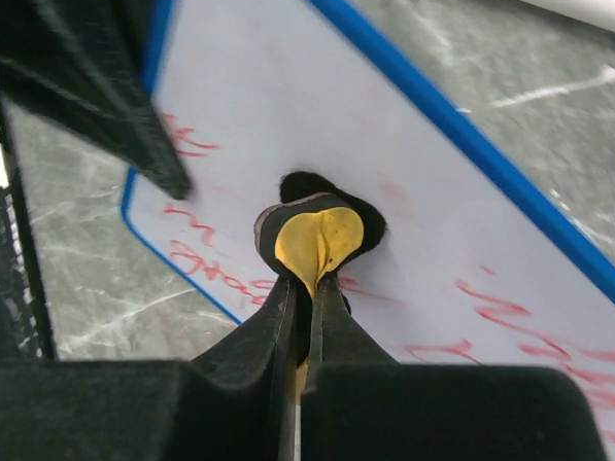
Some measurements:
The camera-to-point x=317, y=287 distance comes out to 0.126 m.
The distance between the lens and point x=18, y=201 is 0.323 m.
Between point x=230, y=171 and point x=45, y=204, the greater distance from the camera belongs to point x=45, y=204.
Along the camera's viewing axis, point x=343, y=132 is 0.132 m out.
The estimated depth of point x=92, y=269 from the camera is 0.319 m.
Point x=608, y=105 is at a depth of 0.296 m.
